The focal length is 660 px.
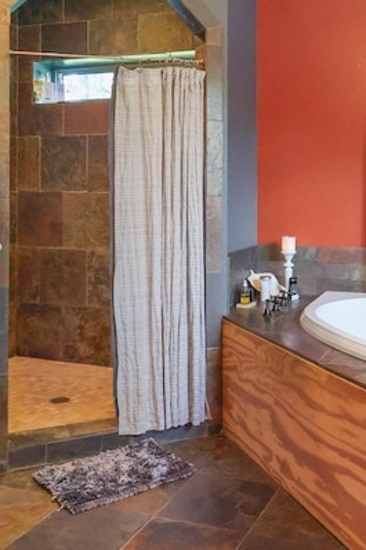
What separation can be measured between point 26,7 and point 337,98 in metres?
2.27

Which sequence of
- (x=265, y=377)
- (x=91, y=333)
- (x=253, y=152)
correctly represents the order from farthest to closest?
(x=91, y=333)
(x=253, y=152)
(x=265, y=377)

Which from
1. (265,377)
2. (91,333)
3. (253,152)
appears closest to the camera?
(265,377)

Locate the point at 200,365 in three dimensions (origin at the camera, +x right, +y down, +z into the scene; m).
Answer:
(0.10, 0.40, 3.28)

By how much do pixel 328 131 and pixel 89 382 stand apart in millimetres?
1945

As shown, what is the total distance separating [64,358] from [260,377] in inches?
74.4

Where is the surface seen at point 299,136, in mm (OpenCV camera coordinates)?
(642, -771, 3588)

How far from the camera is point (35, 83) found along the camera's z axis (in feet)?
14.4

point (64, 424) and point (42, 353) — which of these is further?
point (42, 353)

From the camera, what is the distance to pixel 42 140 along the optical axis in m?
4.41

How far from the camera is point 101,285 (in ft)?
14.2

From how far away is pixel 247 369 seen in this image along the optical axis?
10.0 ft

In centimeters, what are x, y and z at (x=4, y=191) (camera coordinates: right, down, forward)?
(-72, -36, 285)

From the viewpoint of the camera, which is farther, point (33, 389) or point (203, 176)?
point (33, 389)

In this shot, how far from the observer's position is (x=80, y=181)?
431cm

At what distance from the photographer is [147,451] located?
10.6 feet

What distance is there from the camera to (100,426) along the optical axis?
3.26 m

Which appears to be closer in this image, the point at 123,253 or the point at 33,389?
the point at 123,253

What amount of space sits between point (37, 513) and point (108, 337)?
1.66 metres

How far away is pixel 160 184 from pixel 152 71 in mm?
530

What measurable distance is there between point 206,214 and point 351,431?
1.30 m

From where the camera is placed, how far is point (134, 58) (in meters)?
3.37

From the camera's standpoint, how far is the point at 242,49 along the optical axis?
11.2 ft
